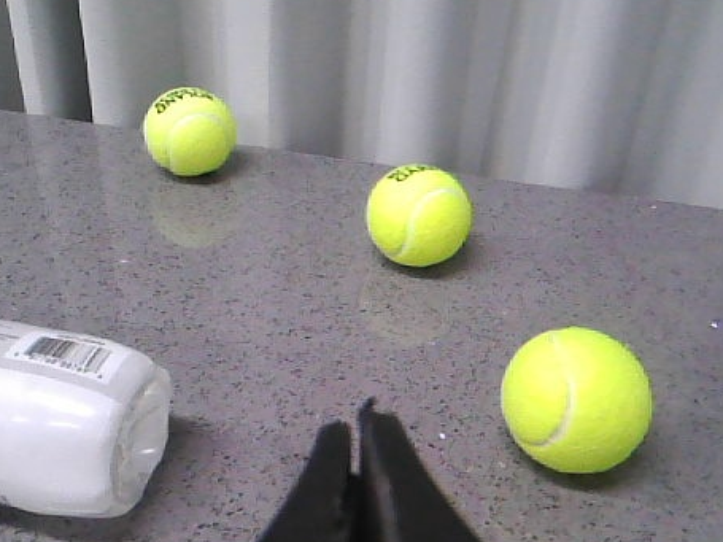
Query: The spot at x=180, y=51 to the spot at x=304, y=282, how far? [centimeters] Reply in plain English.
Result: Measured point to point, the spot at x=180, y=51 and the spot at x=304, y=282 are 29.1 cm apart.
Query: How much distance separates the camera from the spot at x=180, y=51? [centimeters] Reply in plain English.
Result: The z-distance from the camera to the spot at x=180, y=51 is 67.3 cm.
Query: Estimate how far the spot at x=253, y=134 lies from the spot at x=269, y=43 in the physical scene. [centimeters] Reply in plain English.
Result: The vector from the spot at x=269, y=43 to the spot at x=253, y=134 has a length of 8.3 cm.
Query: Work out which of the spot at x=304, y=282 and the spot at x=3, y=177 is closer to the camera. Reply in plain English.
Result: In the depth comparison of the spot at x=304, y=282 and the spot at x=3, y=177, the closer one is the spot at x=304, y=282.
